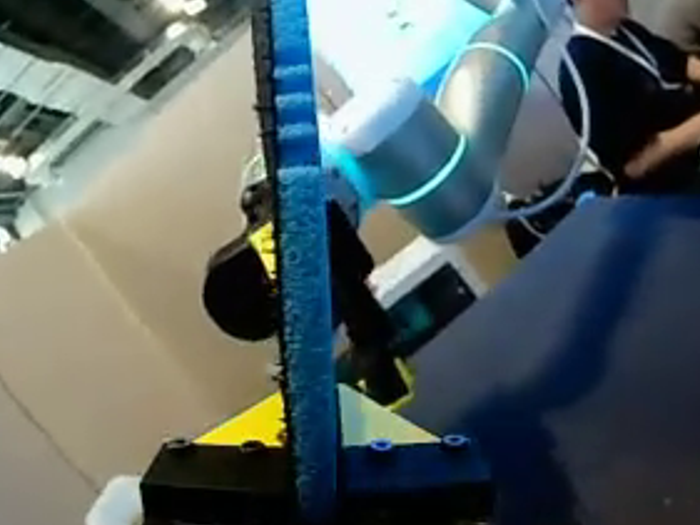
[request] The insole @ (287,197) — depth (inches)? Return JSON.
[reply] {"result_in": 2.8}
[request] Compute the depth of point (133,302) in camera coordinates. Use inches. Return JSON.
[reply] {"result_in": 104.5}
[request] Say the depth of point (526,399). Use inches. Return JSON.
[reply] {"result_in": 25.6}
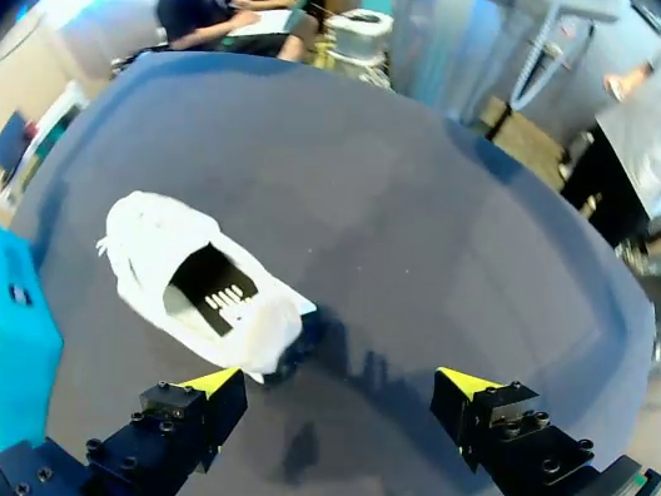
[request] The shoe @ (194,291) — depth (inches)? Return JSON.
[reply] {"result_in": 8.8}
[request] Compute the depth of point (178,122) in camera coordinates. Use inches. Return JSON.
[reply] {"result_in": 14.7}
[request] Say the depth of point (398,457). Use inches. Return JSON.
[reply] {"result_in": 7.7}
